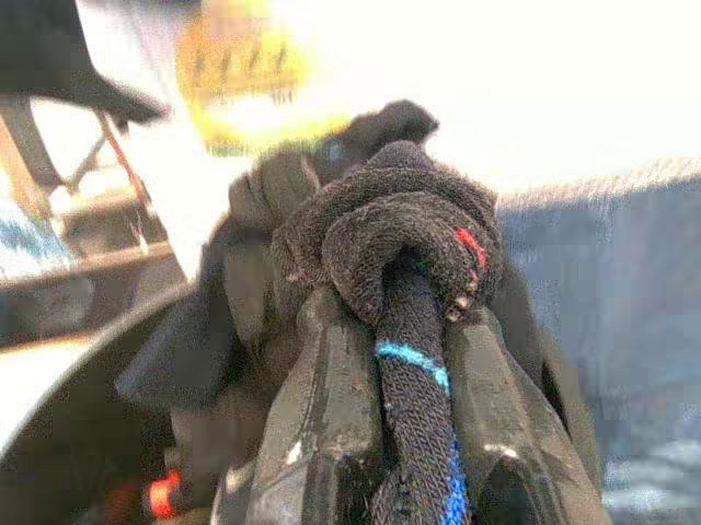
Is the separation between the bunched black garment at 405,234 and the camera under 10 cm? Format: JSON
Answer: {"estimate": true}
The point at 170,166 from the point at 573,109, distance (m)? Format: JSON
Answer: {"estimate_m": 0.221}
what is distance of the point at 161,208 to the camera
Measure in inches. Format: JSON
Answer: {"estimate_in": 10.7}
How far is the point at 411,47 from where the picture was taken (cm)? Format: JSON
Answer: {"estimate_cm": 20.7}
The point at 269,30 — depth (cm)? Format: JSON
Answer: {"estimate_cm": 20.0}
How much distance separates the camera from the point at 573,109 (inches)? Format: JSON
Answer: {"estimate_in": 9.4}
